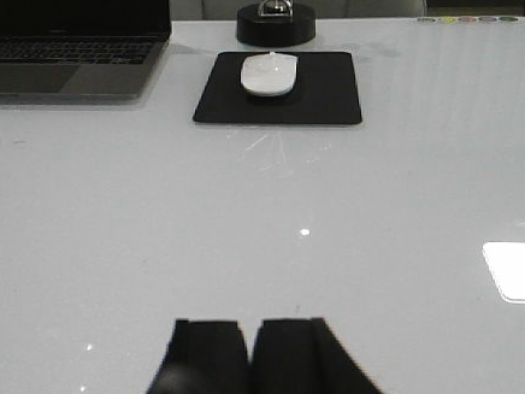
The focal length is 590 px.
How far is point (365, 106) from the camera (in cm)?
59.5
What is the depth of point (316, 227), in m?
0.42
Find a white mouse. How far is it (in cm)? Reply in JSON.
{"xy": [266, 72], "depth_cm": 62.5}
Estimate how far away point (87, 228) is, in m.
0.43
